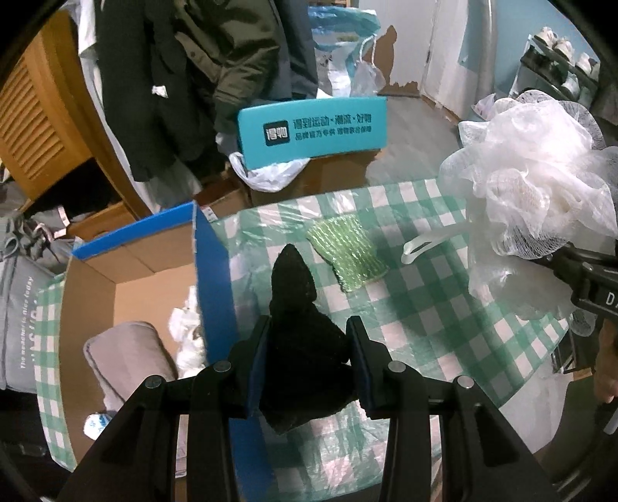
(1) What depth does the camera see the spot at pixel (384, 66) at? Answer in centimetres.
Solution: 114.5cm
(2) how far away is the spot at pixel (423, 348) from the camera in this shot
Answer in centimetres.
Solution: 26.3cm
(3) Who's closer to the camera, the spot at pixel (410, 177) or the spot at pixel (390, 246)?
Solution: the spot at pixel (390, 246)
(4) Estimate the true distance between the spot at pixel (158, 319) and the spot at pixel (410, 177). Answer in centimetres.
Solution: 101.0cm
